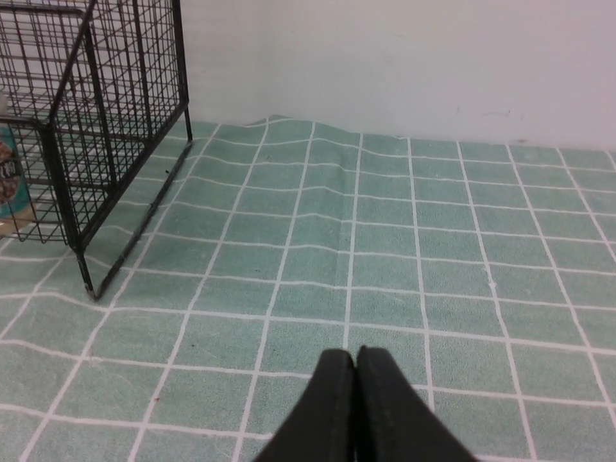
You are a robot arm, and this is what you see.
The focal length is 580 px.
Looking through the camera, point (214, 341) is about 34 cm away.
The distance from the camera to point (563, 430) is 30 cm.
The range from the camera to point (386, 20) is 52 cm.
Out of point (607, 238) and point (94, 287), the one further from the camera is point (607, 238).
